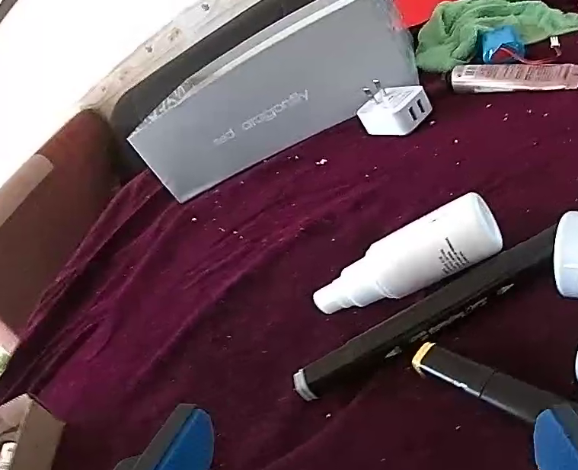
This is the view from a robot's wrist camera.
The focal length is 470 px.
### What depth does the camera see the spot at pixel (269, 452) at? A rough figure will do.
20 centimetres

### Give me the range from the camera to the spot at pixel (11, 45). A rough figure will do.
172 centimetres

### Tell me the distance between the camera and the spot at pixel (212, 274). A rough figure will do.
36 centimetres

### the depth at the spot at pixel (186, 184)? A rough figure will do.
50 centimetres

